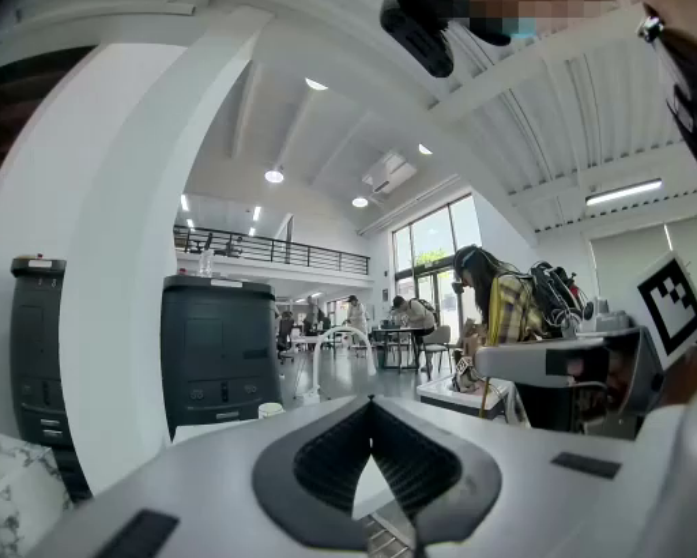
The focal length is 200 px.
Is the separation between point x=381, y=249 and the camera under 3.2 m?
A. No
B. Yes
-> A
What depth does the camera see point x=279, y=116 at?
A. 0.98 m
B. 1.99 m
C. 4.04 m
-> C
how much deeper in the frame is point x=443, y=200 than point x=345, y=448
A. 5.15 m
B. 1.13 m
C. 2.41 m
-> A
